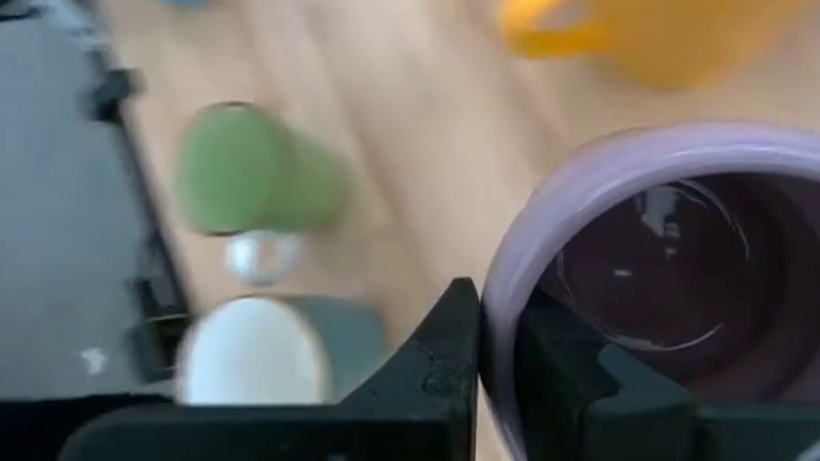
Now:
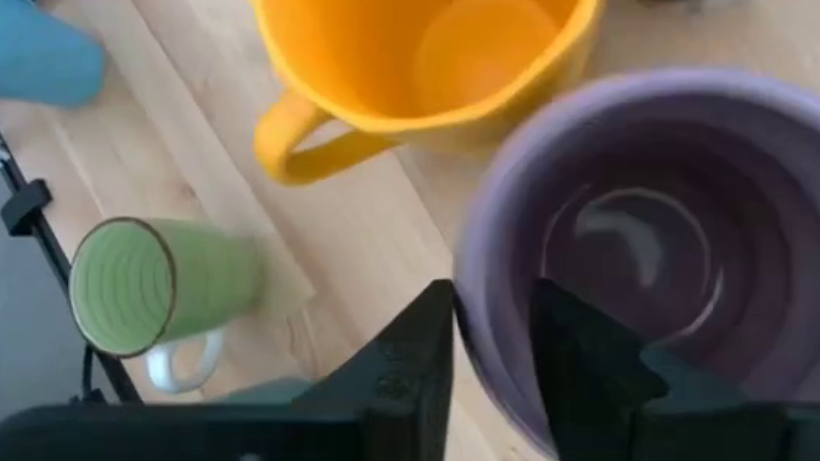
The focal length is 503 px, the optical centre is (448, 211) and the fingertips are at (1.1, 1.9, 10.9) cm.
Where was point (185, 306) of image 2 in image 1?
[282, 200]
